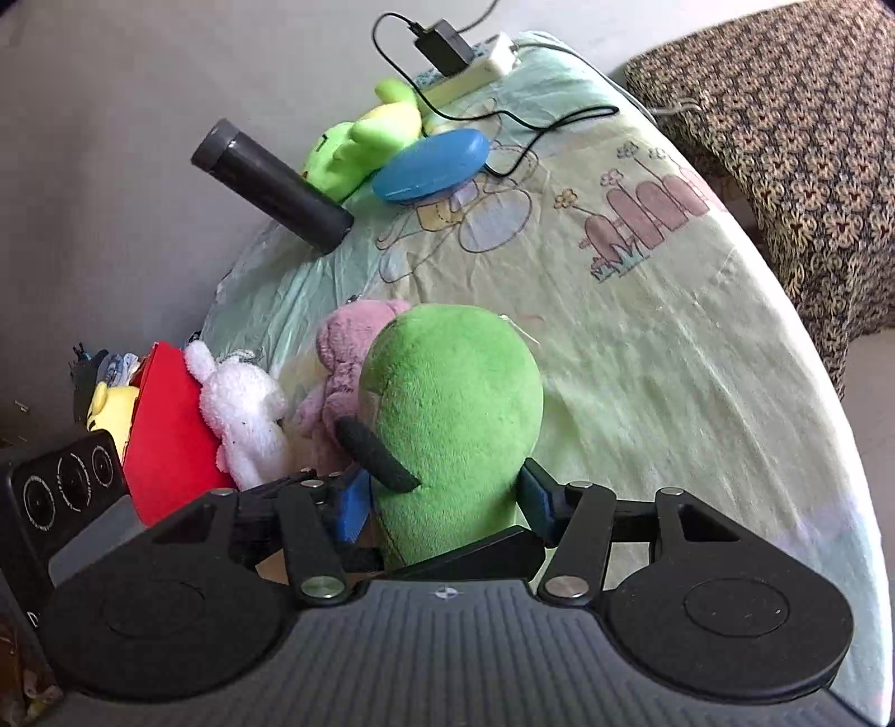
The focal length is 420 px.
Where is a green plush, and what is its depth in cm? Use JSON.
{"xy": [453, 425], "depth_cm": 11.4}
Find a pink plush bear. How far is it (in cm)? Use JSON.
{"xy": [346, 358], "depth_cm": 25.6}
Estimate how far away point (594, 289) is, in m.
0.218
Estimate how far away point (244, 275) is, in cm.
64.8
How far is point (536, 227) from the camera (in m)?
0.266
